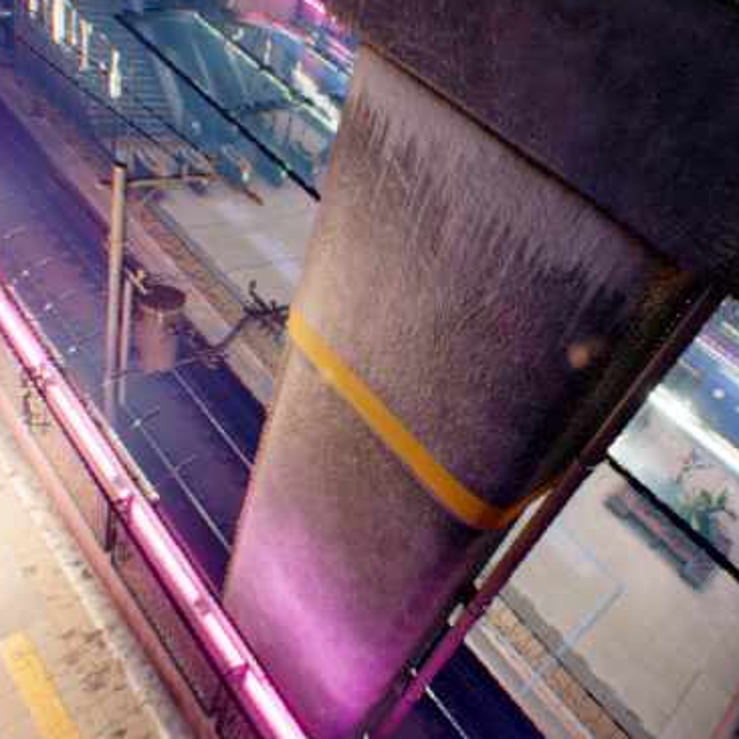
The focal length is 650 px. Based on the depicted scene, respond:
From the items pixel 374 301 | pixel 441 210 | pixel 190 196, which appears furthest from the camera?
pixel 190 196

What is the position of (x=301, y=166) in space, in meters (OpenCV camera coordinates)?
(-3.22, -10.23, 32.98)

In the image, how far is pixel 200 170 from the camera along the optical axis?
28709 millimetres

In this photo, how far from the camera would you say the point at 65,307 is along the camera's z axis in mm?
23874

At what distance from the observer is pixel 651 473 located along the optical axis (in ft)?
75.9

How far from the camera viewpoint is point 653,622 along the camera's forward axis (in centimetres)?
1893

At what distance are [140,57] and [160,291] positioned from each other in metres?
25.0

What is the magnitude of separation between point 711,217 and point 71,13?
35.3 meters

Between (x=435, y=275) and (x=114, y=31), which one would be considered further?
(x=114, y=31)

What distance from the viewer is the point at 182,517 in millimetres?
19070

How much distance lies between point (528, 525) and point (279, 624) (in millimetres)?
4806

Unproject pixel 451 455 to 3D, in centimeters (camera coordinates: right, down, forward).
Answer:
(77, 78, 583)

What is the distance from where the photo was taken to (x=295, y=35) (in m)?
27.5

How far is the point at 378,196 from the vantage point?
5600mm

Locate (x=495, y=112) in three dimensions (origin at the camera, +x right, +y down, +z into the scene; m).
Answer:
(0.89, -1.78, 4.40)

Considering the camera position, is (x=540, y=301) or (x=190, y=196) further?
(x=190, y=196)

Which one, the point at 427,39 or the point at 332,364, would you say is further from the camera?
the point at 332,364

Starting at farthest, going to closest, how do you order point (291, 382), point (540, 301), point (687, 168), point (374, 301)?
point (291, 382) → point (374, 301) → point (540, 301) → point (687, 168)

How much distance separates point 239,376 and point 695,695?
1686cm

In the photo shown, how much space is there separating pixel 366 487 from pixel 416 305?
238cm

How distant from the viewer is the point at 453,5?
441cm

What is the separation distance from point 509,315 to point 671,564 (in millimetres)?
19661

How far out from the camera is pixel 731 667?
18459mm
